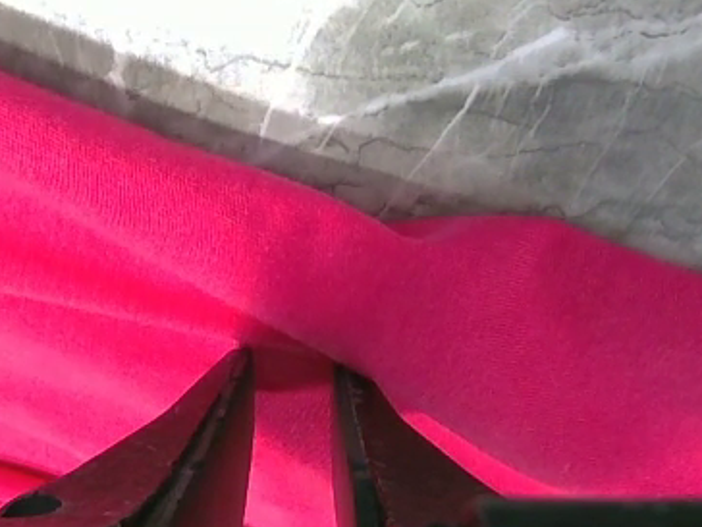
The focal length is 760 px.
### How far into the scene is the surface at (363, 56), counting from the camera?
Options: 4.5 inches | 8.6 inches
4.5 inches

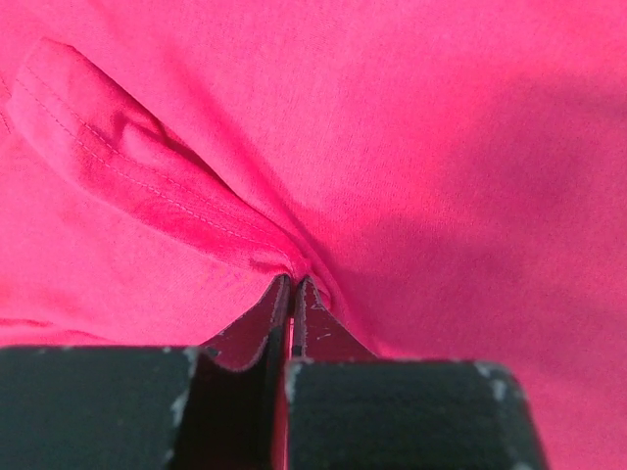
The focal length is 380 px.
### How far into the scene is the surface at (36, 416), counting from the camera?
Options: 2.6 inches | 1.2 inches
1.2 inches

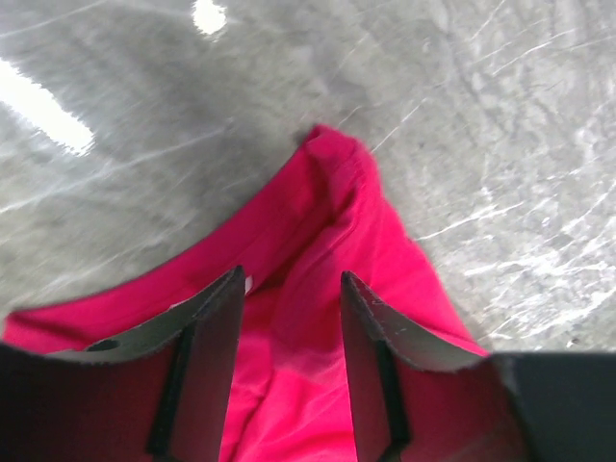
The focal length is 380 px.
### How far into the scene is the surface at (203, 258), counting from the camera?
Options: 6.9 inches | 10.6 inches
6.9 inches

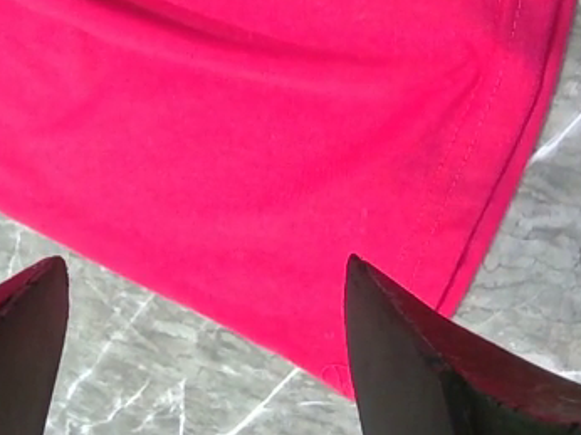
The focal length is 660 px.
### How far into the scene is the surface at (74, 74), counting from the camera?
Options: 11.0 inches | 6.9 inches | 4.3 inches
11.0 inches

